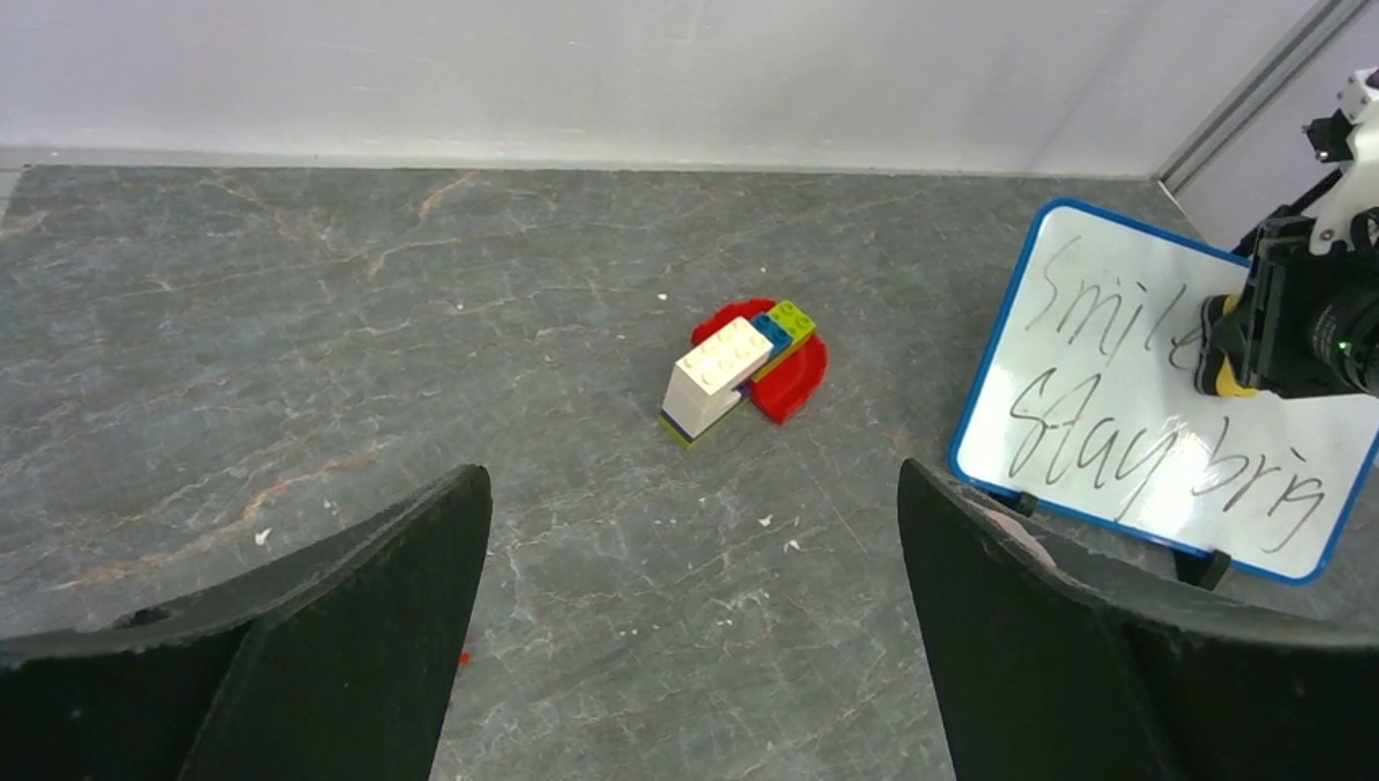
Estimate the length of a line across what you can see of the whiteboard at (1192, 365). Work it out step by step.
True size ≈ 20.9 cm
Opposite edges: (1134, 534), (1230, 255)
Size in pixels = √((1230 − 1134)² + (534 − 255)²) = 295 px
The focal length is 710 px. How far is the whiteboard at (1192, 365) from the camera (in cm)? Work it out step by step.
Depth = focal length × true size ÷ size in pixels = 710 × 20.9 ÷ 295 = 50.3 cm
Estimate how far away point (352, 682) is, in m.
0.09
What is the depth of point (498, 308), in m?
0.54
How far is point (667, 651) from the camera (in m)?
0.43
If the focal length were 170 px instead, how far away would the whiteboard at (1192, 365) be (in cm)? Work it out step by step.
Depth = focal length × true size ÷ size in pixels = 170 × 20.9 ÷ 295 = 12.0 cm
